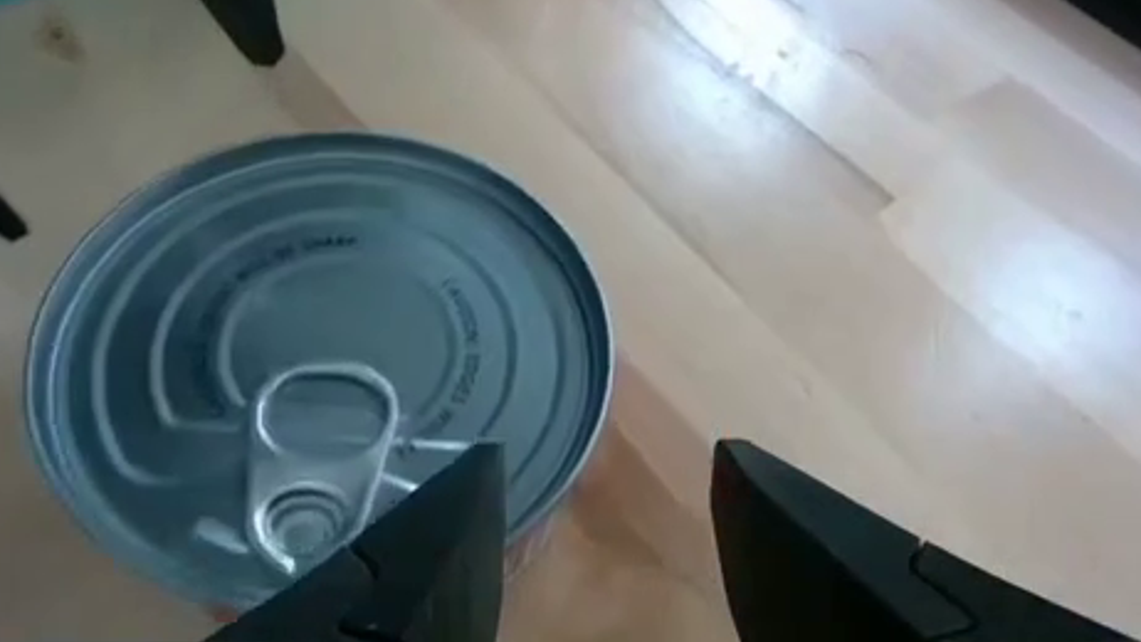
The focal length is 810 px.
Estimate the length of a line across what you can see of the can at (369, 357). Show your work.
Actual size ≈ 8.1 cm
Endpoints: (24, 408), (608, 322)
Apparent size = √((608 - 24)² + (408 - 322)²) = 590 px
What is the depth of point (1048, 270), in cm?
19.6
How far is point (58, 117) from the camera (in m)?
0.18
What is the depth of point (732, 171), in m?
0.20
